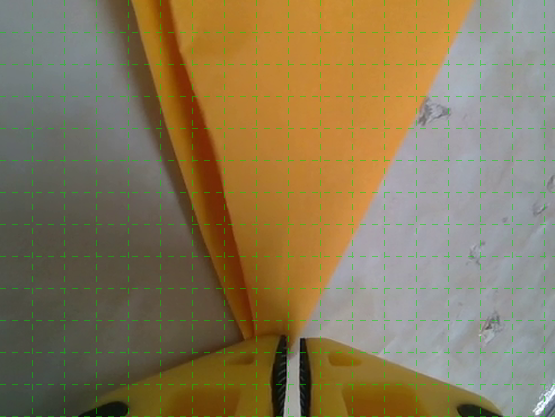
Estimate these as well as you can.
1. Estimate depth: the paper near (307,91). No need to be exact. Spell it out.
eight centimetres
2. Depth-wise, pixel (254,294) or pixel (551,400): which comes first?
pixel (254,294)
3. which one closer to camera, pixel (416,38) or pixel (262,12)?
pixel (262,12)
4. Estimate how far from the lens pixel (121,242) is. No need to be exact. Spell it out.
seven centimetres
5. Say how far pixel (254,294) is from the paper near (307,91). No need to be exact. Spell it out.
four centimetres
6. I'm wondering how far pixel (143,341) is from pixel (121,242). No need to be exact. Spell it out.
two centimetres
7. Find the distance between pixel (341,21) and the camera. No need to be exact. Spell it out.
eight centimetres
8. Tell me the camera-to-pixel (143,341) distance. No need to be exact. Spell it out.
eight centimetres
